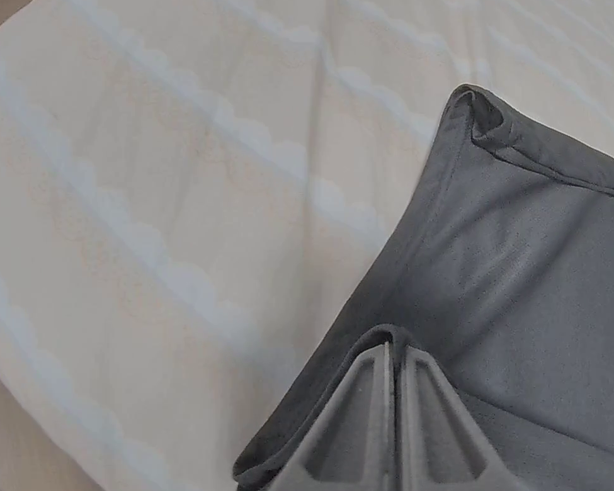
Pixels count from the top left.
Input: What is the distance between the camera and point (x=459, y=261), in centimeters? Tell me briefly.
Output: Approximately 15.3 cm.
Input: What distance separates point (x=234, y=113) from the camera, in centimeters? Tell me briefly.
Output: 17.7 cm or so.
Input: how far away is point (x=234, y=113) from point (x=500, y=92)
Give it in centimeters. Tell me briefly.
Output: Around 18.6 cm, point to point.
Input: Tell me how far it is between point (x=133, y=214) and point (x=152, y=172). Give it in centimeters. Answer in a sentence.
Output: I get 2.4 cm.
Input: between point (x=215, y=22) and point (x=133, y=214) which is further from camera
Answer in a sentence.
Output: The more distant is point (x=215, y=22).
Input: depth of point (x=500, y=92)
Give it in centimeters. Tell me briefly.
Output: 19.2 cm from the camera.
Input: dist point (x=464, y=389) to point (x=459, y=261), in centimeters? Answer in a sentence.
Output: I'd say 6.3 cm.
